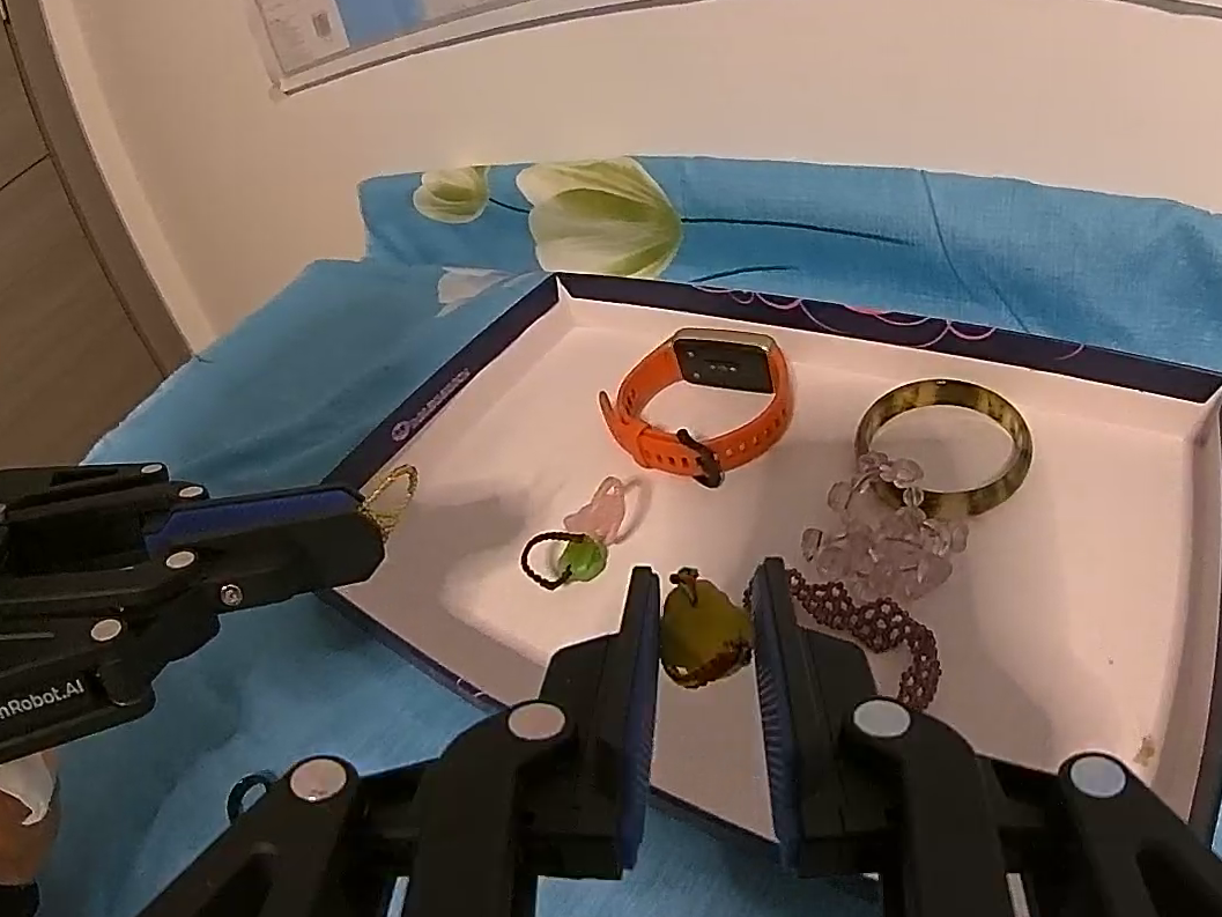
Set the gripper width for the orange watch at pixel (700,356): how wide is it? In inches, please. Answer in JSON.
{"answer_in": 2.7}

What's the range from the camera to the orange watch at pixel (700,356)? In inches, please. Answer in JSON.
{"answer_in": 11.0}

